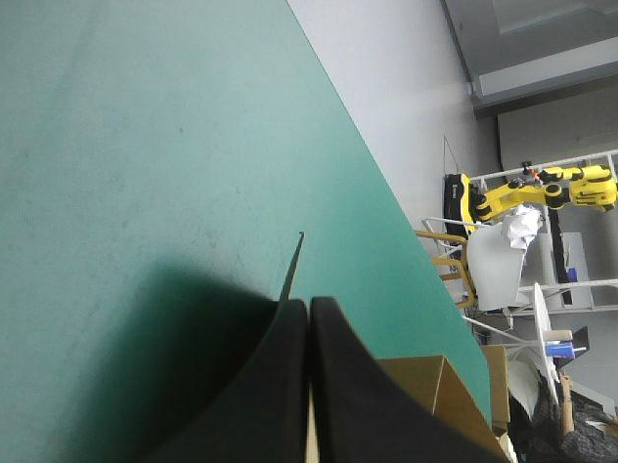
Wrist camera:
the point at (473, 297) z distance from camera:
3410 mm
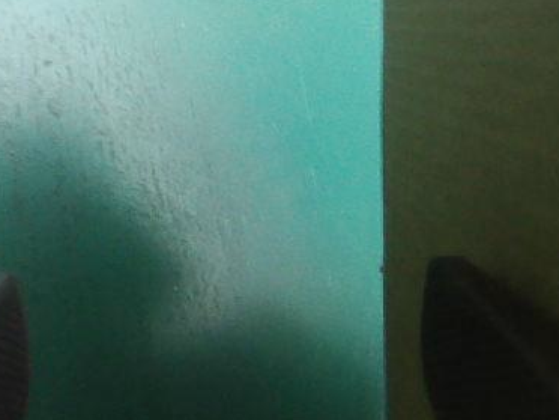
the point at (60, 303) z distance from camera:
327 mm
